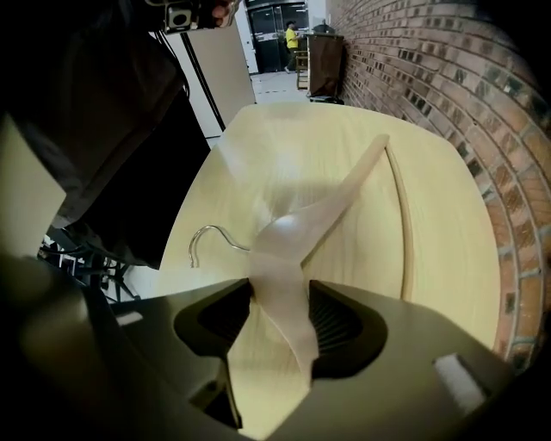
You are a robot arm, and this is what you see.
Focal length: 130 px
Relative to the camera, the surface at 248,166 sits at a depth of 6.9 inches.
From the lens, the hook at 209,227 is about 5.7 inches away.
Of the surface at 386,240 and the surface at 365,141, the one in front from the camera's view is the surface at 386,240.
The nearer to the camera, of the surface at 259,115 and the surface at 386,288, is the surface at 386,288.
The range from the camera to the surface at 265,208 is 5.7 inches.
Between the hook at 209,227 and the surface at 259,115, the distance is 9.5 inches.
